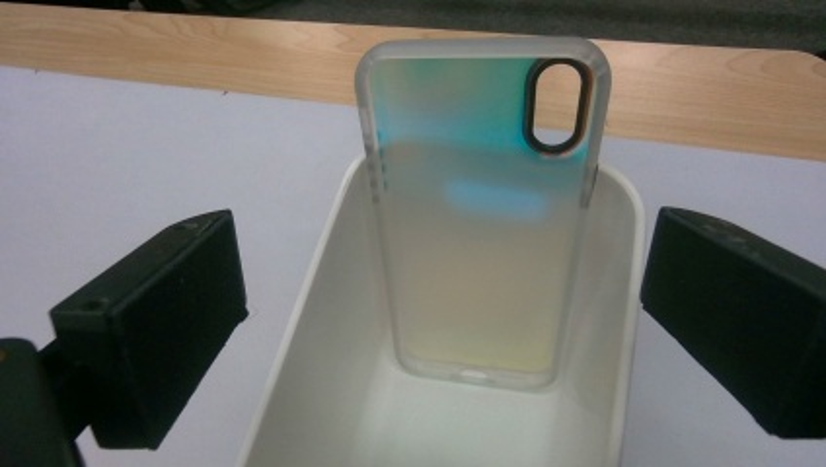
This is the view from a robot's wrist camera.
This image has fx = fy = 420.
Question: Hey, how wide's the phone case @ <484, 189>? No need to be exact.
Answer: Around 7 cm.

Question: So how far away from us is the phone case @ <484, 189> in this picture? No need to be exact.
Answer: Around 14 cm.

